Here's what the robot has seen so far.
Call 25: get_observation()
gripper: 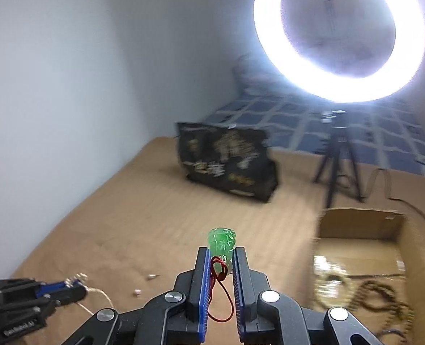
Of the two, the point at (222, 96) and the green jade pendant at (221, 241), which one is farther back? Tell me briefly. The point at (222, 96), by depth.
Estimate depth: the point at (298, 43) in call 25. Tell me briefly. 295 mm, roughly.
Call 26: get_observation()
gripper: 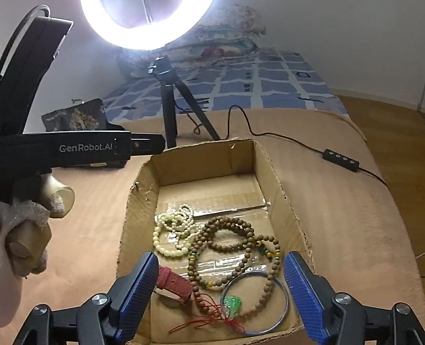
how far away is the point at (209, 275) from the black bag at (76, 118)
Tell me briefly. Approximately 400 mm.
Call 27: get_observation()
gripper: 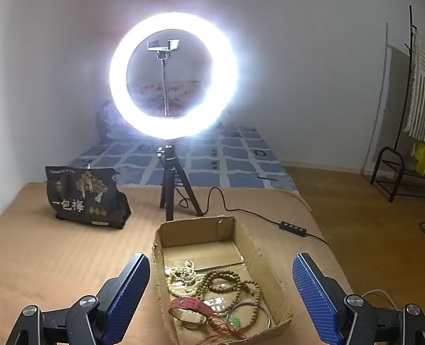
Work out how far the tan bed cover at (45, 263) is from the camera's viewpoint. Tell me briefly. Roughly 356 mm.
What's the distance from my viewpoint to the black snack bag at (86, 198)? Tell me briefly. Around 483 mm.
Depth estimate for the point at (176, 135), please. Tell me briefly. It's about 449 mm away.
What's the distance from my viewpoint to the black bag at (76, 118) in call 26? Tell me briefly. 395 mm or so.
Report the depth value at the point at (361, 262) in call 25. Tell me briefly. 270 mm.
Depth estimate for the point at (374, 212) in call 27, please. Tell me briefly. About 1210 mm.
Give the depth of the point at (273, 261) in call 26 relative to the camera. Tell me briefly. Somewhere near 230 mm.
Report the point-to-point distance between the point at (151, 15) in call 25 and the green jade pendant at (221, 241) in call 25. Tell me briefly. Just about 838 mm.
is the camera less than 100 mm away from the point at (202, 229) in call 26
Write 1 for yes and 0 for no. 0
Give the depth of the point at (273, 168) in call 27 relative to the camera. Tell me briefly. Around 937 mm.
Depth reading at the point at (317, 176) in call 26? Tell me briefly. Close to 336 mm.
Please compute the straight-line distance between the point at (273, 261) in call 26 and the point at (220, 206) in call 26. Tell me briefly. Around 107 mm.
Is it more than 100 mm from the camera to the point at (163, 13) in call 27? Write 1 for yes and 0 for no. 1
